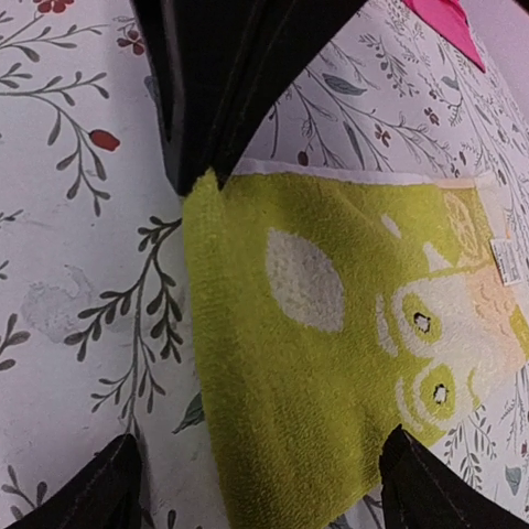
Moving the white label at (503, 247) away from the photo's centre by pushing: which side is the pusher on, right or left?
Answer:
left
Sweeping left in the camera image, does the gripper travel toward or away from the white label at (503, 247)?
Answer:
away from
